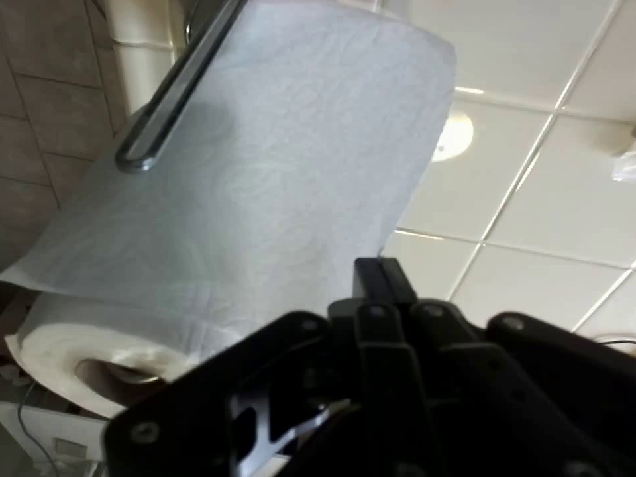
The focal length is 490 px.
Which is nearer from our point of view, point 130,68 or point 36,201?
point 130,68

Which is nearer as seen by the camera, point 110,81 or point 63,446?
point 110,81

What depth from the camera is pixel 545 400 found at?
9.0 cm

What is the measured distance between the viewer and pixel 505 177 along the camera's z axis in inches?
17.51

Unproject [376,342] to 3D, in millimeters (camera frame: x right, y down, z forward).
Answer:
(13, 23, 108)

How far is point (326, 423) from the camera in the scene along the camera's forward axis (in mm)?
93

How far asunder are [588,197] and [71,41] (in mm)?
1477

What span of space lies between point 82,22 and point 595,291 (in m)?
1.447

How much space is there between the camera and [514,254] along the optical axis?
0.514 metres

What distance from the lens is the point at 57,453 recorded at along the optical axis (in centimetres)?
193.8

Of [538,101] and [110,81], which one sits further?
[110,81]

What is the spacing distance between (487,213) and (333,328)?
1.267 ft

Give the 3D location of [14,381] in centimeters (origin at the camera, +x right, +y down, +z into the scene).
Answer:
(-146.2, 69.3, 225.7)

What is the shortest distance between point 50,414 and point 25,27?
1.286 m

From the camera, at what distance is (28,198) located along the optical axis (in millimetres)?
1928

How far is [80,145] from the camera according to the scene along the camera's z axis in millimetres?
1693

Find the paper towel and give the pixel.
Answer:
[317, 145]

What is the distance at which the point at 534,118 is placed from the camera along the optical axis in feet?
1.314
